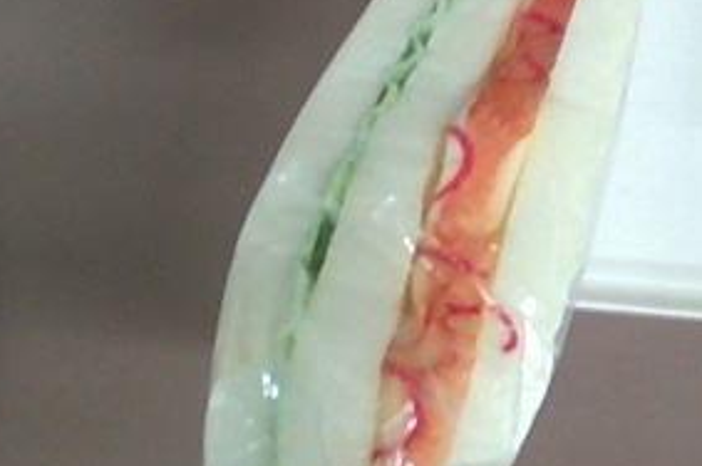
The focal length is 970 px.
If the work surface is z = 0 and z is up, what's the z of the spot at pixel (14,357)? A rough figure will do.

0 cm

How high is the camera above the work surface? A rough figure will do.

37 cm

